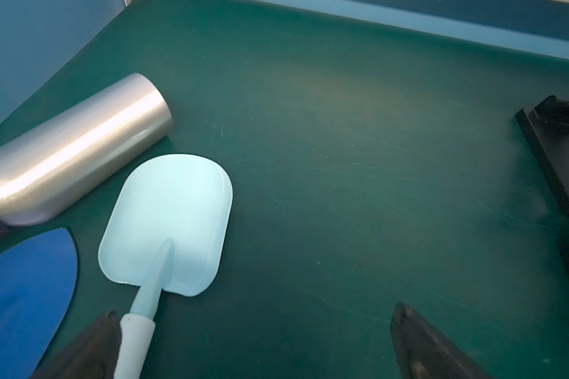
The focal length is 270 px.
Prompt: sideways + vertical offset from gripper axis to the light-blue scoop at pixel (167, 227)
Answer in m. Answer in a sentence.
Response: Move the gripper 0.054 m to the left and 0.025 m down.

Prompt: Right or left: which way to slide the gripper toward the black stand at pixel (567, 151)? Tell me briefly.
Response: right

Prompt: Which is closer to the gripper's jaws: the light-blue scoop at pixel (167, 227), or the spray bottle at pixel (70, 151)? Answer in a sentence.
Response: Pretty sure it's the light-blue scoop.

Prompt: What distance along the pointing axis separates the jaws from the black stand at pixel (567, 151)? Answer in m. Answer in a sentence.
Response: That'd be 0.150 m.

